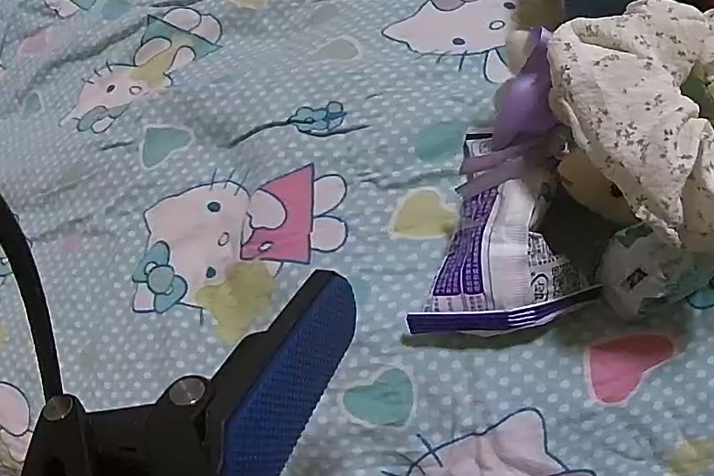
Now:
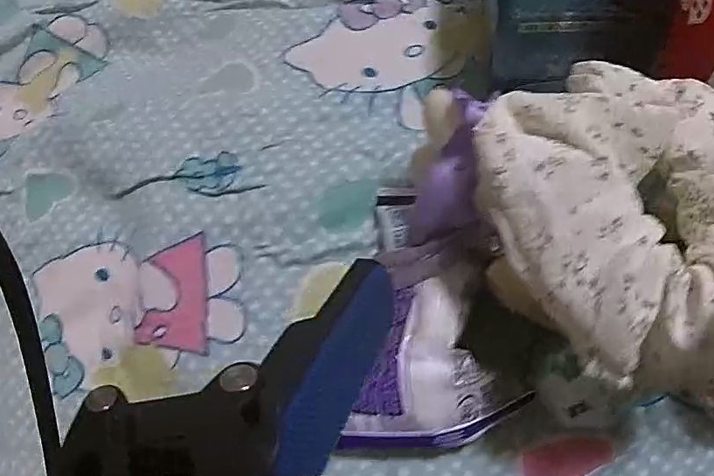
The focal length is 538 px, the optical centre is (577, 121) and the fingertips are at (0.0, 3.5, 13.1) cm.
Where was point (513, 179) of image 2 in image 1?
[576, 73]
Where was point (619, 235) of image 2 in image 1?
[661, 108]
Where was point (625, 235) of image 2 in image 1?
[666, 108]
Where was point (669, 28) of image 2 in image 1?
out of view
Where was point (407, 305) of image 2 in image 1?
[491, 201]
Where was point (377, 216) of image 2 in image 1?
[466, 149]
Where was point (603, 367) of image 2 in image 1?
[650, 211]
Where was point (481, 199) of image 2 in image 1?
[552, 97]
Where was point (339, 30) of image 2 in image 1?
[431, 11]
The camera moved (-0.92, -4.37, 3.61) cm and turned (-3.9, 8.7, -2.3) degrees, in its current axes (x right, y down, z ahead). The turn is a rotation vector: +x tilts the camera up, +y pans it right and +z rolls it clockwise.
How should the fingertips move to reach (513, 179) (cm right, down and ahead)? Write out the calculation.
Same point in image 1: (576, 73)
Lens distortion: small
Corrected for the turn = (576, 73) rotated by (3.9, -8.7, 2.3) degrees = (496, 33)
Shift in y = 33 - 179 = -146 px
Pixels from centre = 33 - 121 = -88 px
Depth = (focal length × move down - pixels from centre × move ahead) / shift = (538 × (-4.37) - (-88) × 3.61) / (-146) = (-2351.06 - (-317.68)) / (-146) = -2033.38 / (-146) = 13.9 cm
Right of the camera = (x - centre x) × depth / focal length = (513 - 577) × 13.9 / 538 = -1.7 cm
Down from the camera = (y - centre y) × depth / focal length = (179 - 121) × 13.9 / 538 = 1.5 cm
Offset = (right, down, depth) - fingertips = (-1.7, 1.5, 13.9) - (0.0, 3.5, 13.1) = (-1.7, -2.0, 0.8) cm
Between the fingers? maybe
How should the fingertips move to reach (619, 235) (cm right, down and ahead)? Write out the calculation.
Same point in image 1: (661, 108)
Lens distortion: small
Corrected for the turn = (661, 108) rotated by (3.9, -8.7, 2.3) degrees = (580, 73)
Shift in y = 73 - 235 = -162 px
Pixels from centre = 73 - 121 = -48 px
Depth = (focal length × move down - pixels from centre × move ahead) / shift = (538 × (-4.37) - (-48) × 3.61) / (-162) = (-2351.06 - (-173.28)) / (-162) = -2177.78 / (-162) = 13.4 cm
Right of the camera = (x - centre x) × depth / focal length = (619 - 577) × 13.4 / 538 = 1.0 cm
Down from the camera = (y - centre y) × depth / focal length = (235 - 121) × 13.4 / 538 = 2.8 cm
Offset = (right, down, depth) - fingertips = (1.0, 2.8, 13.4) - (0.0, 3.5, 13.1) = (1.0, -0.7, 0.3) cm
Between the fingers? maybe
